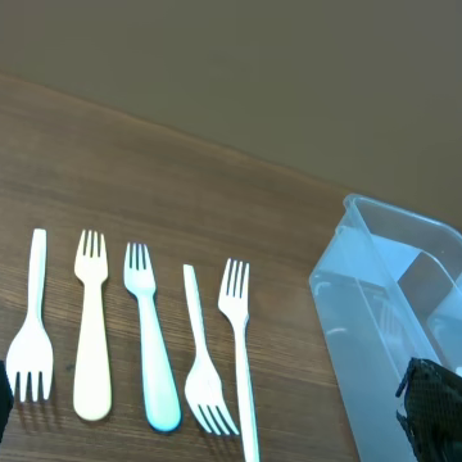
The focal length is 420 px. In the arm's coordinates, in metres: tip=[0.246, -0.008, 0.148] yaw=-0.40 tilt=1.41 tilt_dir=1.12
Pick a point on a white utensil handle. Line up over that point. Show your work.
White utensil handle: at (90, 385)
Where the gripper would land: below the picture
Offset right in the picture ≈ -0.020 m
Offset up in the picture ≈ 0.094 m
Picture right, in the arm's axes = (cos(yaw), sin(yaw)) = (cos(-0.40), sin(-0.40)) = (0.921, -0.389)
Picture up, in the arm's axes = (-sin(yaw), cos(yaw)) = (0.389, 0.921)
Move = offset right × picture right + offset up × picture up = -0.020 × (0.921, -0.389) + 0.094 × (0.389, 0.921) = (0.018, 0.094) m
New position = tip + move = (0.246, -0.008) + (0.018, 0.094) = (0.264, 0.086) m
Length of the move = √(0.018² + 0.094²) = 0.096 m
Lined up already (within 0.02 m)? 0.096 ≥ 0.02, so no
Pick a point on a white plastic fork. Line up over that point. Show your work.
White plastic fork: at (31, 347)
Where the gripper would land: below the picture
Offset right in the picture ≈ -0.061 m
Offset up in the picture ≈ 0.110 m
Picture right, in the arm's axes = (cos(yaw), sin(yaw)) = (cos(-0.40), sin(-0.40)) = (0.921, -0.389)
Picture up, in the arm's axes = (-sin(yaw), cos(yaw)) = (0.389, 0.921)
Move = offset right × picture right + offset up × picture up = -0.061 × (0.921, -0.389) + 0.110 × (0.389, 0.921) = (-0.013, 0.125) m
New position = tip + move = (0.246, -0.008) + (-0.013, 0.125) = (0.233, 0.117) m
Length of the move = √((-0.013)² + 0.125²) = 0.126 m
Lined up already (within 0.02 m)? 0.126 ≥ 0.02, so no
